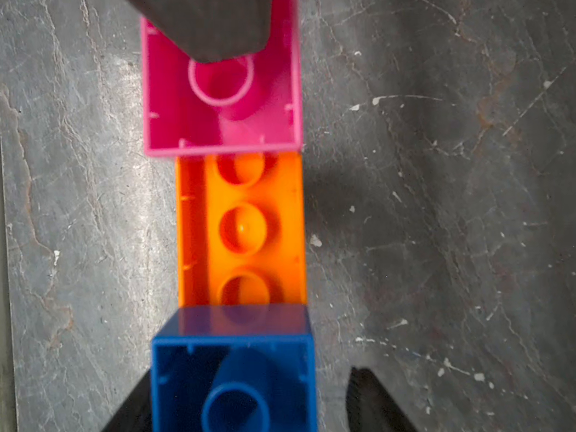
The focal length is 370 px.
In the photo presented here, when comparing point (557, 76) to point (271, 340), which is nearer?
point (271, 340)

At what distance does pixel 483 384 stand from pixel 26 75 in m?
0.327

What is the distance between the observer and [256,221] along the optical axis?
0.088 m

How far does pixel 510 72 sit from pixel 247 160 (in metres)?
0.194

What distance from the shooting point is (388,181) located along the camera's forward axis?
0.218m

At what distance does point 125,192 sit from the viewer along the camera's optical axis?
224 millimetres

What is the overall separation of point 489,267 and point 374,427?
0.170 metres

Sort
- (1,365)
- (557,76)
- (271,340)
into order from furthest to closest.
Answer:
(1,365) > (557,76) > (271,340)

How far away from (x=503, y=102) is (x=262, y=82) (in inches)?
7.30

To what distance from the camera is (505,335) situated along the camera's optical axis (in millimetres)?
223

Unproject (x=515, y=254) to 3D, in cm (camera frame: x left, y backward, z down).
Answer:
(-12.6, -21.9, 1.9)

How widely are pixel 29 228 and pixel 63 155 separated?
4.9cm

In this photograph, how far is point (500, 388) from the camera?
225 mm

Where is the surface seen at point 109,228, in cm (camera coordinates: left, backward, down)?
(11.2, -22.6, 0.6)

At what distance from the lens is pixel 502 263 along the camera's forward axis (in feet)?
0.720

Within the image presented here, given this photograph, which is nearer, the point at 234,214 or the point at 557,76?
the point at 234,214

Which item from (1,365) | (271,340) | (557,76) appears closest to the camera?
(271,340)

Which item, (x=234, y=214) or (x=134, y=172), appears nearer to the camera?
(x=234, y=214)

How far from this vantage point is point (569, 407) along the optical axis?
8.85 inches

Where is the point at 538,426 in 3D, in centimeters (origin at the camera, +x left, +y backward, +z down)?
(-13.7, -22.6, 10.6)

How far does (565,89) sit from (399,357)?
169 millimetres

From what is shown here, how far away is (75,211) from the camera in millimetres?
226

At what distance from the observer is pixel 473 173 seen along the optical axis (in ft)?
0.708
